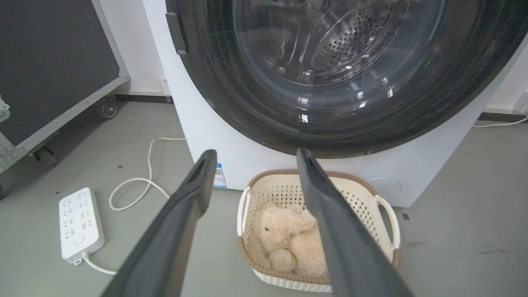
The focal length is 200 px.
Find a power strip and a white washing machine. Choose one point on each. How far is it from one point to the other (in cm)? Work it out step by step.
Power strip: pixel (79, 219), depth ≈ 57.1 cm
White washing machine: pixel (356, 79), depth ≈ 38.4 cm
Offset across the image ≈ 79.3 cm
Depth offset = 57.1 - 38.4 = 18.7 cm
Total distance = √(offset across the image² + depth offset²) = √(79.3² + 18.7²) = 81.5 cm
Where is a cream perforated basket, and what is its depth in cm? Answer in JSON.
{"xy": [274, 187], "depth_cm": 52.3}
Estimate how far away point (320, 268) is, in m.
0.391
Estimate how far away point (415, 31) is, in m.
0.309
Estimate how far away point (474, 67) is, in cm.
26.6
